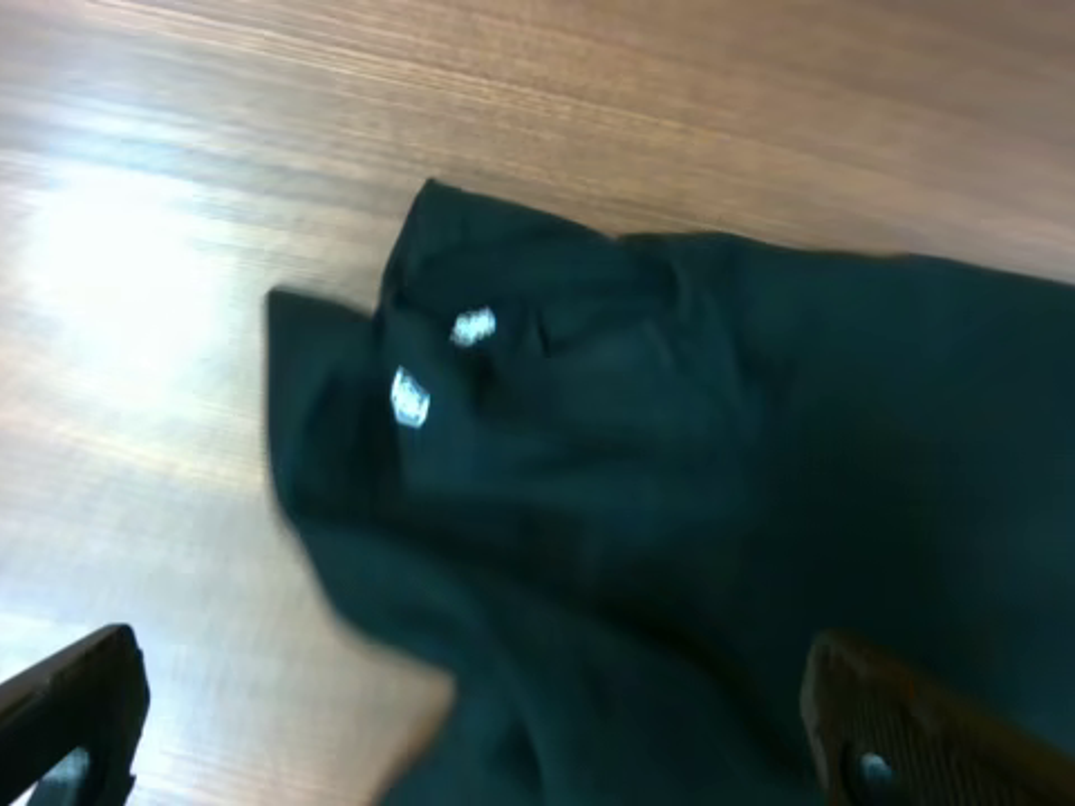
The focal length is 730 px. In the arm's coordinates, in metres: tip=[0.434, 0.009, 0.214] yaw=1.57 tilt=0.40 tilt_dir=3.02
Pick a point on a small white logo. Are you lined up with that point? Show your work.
Small white logo: at (406, 392)
Where the gripper would land: (451, 459)
Gap right in the image ≈ -0.018 m
Gap up in the image ≈ 0.028 m
Image right, in the arm's axes = (cos(yaw), sin(yaw)) = (cos(1.57), sin(1.57)) = (0.001, 1.000)
Image up, in the arm's axes = (-sin(yaw), cos(yaw)) = (-1.000, 0.001)
Move = gap right · image right + gap up · image up = -0.018 · (0.001, 1.000) + 0.028 · (-1.000, 0.001) = (-0.028, -0.018) m
New position = tip + move = (0.434, 0.009) + (-0.028, -0.018) = (0.406, -0.009) m
Length of the move = √((-0.028)² + (-0.018)²) = 0.033 m
Lined up (within 0.02 m)? 0.033 ≥ 0.02, so no
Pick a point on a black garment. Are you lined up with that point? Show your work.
Black garment: at (764, 444)
Where the gripper would land: (451, 459)
Gap right in the image ≈ 0.142 m
Gap up in the image ≈ 0.004 m
Image right, in the arm's axes = (cos(yaw), sin(yaw)) = (cos(1.57), sin(1.57)) = (0.001, 1.000)
Image up, in the arm's axes = (-sin(yaw), cos(yaw)) = (-1.000, 0.001)
Move = gap right · image right + gap up · image up = 0.142 · (0.001, 1.000) + 0.004 · (-1.000, 0.001) = (-0.004, 0.142) m
New position = tip + move = (0.434, 0.009) + (-0.004, 0.142) = (0.430, 0.151) m
Length of the move = √((-0.004)² + 0.142²) = 0.142 m
Lined up (within 0.02 m)? 0.142 ≥ 0.02, so no
